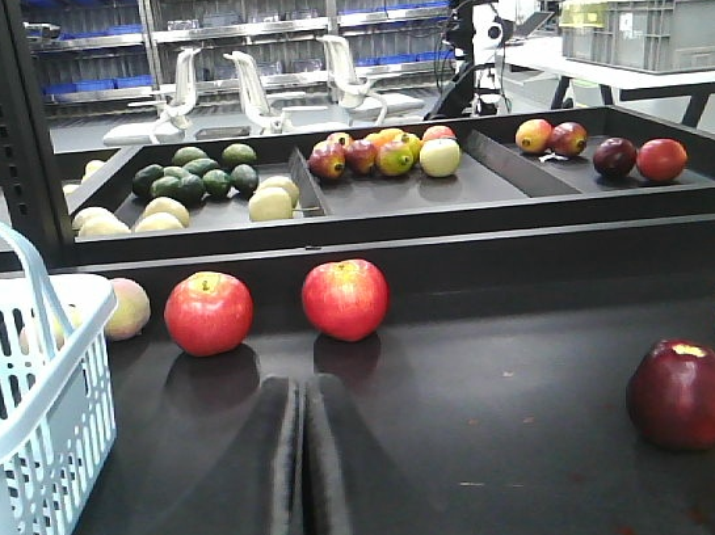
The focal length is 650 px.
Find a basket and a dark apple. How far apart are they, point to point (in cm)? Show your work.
Basket: at (1, 432), depth ≈ 35.4 cm
Dark apple: at (674, 390), depth ≈ 49.3 cm
Gap in the image plane ≈ 44.5 cm
Depth gap = 49.3 − 35.4 = 13.9 cm
Distance = √(gap in the image plane² + depth gap²) = √(44.5² + 13.9²) = 46.6 cm
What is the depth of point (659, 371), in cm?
50.3
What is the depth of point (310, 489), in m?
0.10
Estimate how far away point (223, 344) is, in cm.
71.0
